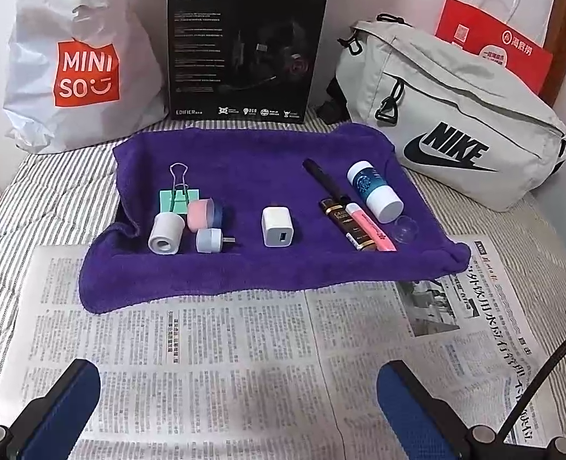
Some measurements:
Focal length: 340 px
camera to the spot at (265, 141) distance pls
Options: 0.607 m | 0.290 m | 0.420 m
0.420 m
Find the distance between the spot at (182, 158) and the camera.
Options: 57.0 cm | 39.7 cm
39.7 cm
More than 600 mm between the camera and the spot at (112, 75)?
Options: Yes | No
No
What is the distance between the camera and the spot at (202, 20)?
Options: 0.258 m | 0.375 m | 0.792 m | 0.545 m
0.375 m
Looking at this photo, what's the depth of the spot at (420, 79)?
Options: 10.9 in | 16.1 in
16.1 in
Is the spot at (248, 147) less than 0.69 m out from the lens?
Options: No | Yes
Yes
